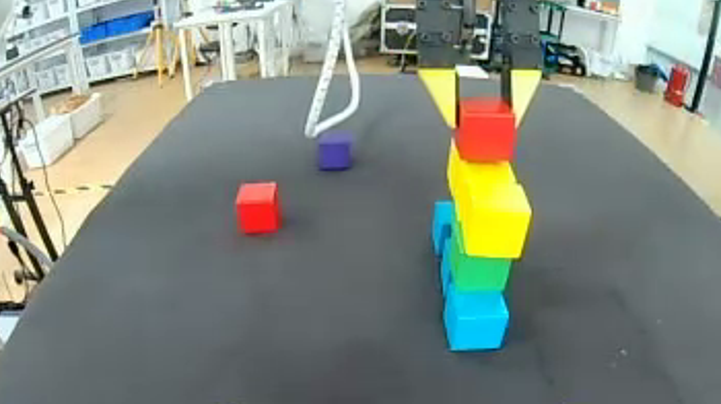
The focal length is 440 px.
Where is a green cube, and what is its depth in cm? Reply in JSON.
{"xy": [472, 273], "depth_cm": 23.8}
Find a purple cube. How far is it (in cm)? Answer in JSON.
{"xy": [334, 145], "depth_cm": 40.7}
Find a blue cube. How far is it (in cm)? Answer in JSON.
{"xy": [472, 314], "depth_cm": 24.1}
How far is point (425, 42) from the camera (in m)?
0.226
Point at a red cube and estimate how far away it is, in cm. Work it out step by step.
Location: (487, 122)
Edges: (458, 130), (516, 130)
Size in pixels = 516 - 458 = 58 px
Real size ≈ 3.3 cm
Depth = focal length * real size / size in pixels = 440 * 3.3 / 58 = 25.0 cm
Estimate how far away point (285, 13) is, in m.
3.086
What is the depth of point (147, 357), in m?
0.229
